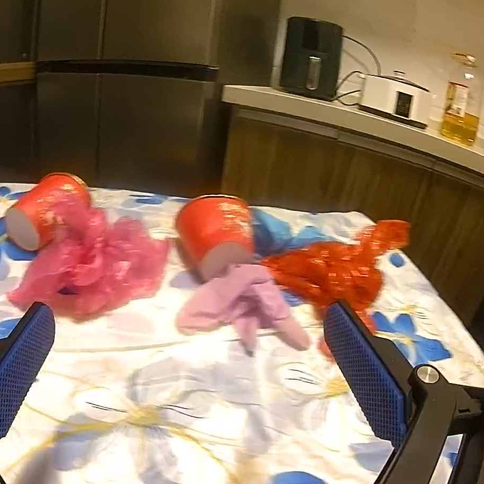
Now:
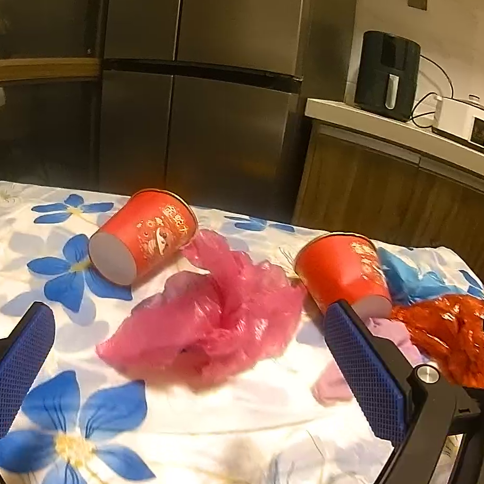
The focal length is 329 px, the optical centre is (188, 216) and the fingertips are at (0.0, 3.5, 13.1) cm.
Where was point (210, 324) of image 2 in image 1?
[74, 262]
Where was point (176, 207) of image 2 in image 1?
[73, 185]
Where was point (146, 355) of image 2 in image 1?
[35, 292]
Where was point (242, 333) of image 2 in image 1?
[99, 268]
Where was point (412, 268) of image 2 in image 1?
[284, 223]
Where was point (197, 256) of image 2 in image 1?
[59, 210]
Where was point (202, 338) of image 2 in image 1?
[69, 272]
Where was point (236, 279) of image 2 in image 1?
[88, 226]
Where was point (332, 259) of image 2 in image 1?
[200, 216]
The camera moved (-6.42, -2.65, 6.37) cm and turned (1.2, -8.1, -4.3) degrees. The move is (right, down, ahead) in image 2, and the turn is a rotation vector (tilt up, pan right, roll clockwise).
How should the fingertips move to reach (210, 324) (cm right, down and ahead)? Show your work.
Match in image 1: (74, 262)
Lens distortion: too large to triangulate
Depth by eye: about 16.9 cm
Right of the camera: about 1.2 cm
Down from the camera: about 5.8 cm
From the fingertips = (right, down, depth) - fingertips = (1.2, 5.8, 16.9) - (0.0, 3.5, 13.1) = (1.2, 2.3, 3.8) cm
Would the fingertips close on that exact spot? no
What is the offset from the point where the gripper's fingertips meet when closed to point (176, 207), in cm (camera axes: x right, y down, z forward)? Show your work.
Match in image 1: (73, 185)
Lens distortion: too large to triangulate
Depth by eye: about 30.0 cm
Right of the camera = (x - centre x) * depth / focal length = (176 - 188) * 30.0 / 329 = -1.1 cm
Down from the camera = (y - centre y) * depth / focal length = (207 - 216) * 30.0 / 329 = -0.8 cm
From the fingertips = (right, down, depth) - fingertips = (-1.1, -0.8, 30.0) - (0.0, 3.5, 13.1) = (-1.1, -4.3, 16.9) cm
Would the fingertips close on that exact spot? no
